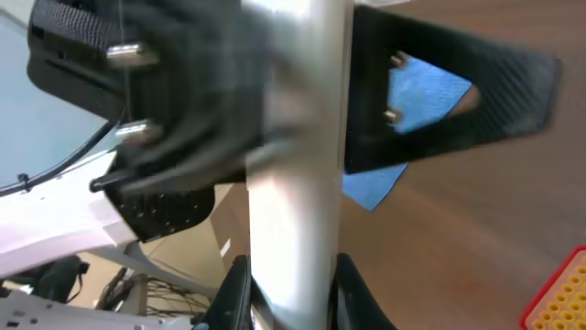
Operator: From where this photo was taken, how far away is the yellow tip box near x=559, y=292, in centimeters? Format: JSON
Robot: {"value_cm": 27.1}
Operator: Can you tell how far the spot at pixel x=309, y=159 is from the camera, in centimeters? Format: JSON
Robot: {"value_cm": 6.8}
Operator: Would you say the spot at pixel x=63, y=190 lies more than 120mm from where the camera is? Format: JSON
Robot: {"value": true}
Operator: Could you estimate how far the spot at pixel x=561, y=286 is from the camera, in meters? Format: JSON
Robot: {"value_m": 0.272}
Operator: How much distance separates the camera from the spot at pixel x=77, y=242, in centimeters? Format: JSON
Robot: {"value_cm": 22.5}
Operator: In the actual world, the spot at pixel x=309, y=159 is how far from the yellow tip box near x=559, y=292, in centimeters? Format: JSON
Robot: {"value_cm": 33.5}
